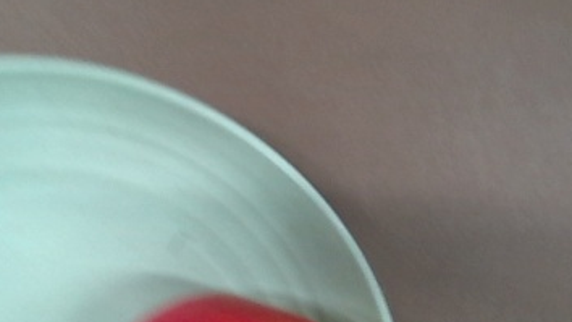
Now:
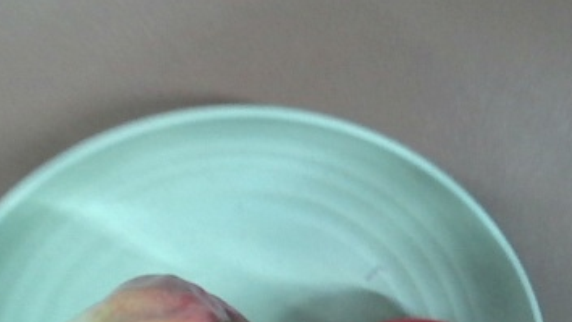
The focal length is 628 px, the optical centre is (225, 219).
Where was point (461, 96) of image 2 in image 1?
[245, 25]
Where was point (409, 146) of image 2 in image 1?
[197, 93]
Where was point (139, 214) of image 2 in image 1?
out of view
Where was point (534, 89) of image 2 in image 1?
[329, 5]
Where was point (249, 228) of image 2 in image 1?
[23, 215]
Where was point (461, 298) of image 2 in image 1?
[289, 260]
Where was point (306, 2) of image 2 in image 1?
out of view
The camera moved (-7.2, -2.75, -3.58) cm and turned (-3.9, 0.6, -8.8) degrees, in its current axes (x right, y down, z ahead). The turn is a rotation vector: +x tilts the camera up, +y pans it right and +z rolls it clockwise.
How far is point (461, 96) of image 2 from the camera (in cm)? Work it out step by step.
Match in image 1: (245, 25)
Lens distortion: small
Without the rotation = (245, 25) rotated by (3.9, -0.6, 8.8) degrees = (272, -18)
Parallax in x = 272 − 461 = -189 px
Pixels from centre = 272 − 225 = 47 px
Depth = (focal length × move right − pixels from centre × move ahead) / parallax = (628 × (-7.2) − 47 × (-3.58)) / (-189) = (-4521.6 − (-168.26)) / (-189) = -4353.34 / (-189) = 23.0 cm
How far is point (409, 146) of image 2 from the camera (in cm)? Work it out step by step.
Match in image 1: (197, 93)
Lens distortion: small
Without the rotation = (197, 93) rotated by (3.9, -0.6, 8.8) degrees = (213, 45)
Parallax in x = 213 − 409 = -196 px
Pixels from centre = 213 − 225 = -12 px
Depth = (focal length × move right − pixels from centre × move ahead) / parallax = (628 × (-7.2) − (-12) × (-3.58)) / (-196) = (-4521.6 − 42.96) / (-196) = -4564.56 / (-196) = 23.3 cm
